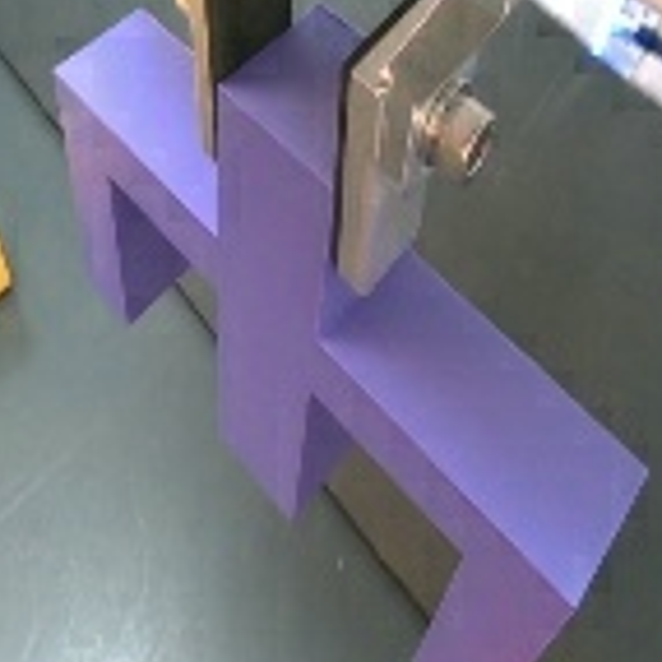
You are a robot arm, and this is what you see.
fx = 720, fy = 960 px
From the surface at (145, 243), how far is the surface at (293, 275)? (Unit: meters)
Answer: around 0.084 meters
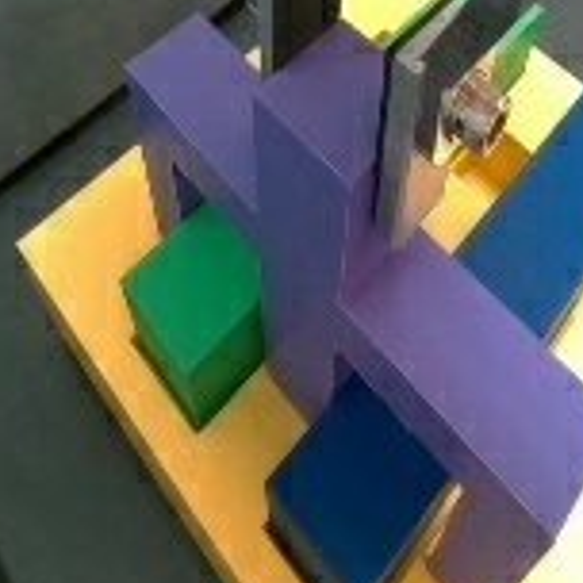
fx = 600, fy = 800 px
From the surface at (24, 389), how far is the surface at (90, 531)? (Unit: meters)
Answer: around 0.062 meters
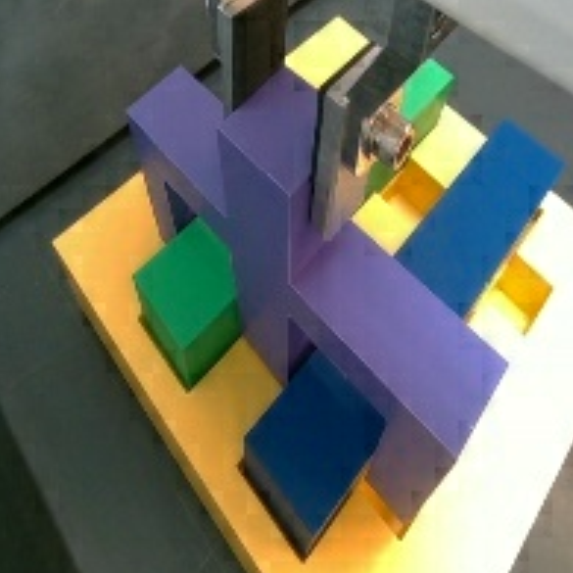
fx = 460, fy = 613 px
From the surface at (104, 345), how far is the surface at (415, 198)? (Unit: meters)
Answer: around 0.200 meters
